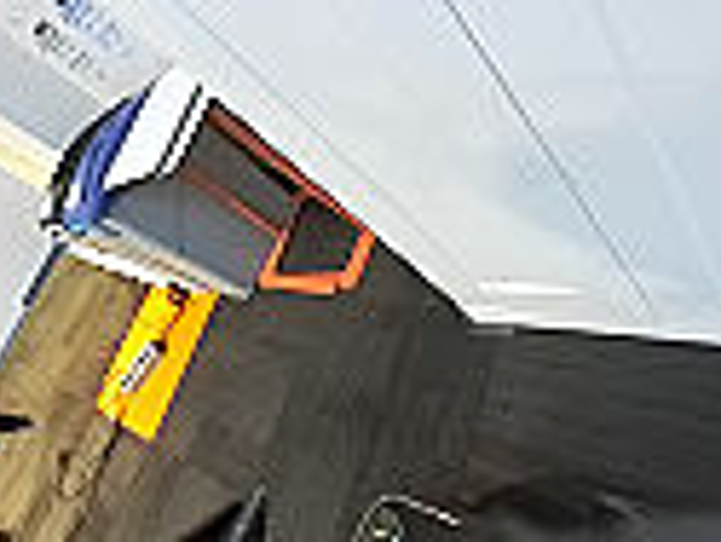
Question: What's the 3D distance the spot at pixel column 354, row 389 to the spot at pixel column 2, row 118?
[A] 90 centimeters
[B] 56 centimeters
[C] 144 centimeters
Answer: C

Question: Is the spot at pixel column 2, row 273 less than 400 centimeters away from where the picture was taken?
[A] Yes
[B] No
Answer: A

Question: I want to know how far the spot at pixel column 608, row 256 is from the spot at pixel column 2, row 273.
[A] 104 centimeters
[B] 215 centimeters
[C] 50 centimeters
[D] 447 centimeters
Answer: B

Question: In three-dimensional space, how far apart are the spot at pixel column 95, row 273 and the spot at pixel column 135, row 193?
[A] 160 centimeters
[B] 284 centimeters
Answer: A

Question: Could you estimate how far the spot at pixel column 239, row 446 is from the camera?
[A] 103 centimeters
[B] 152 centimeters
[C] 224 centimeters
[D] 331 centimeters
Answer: B

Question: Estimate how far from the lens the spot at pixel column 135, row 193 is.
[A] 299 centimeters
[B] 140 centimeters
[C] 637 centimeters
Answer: B

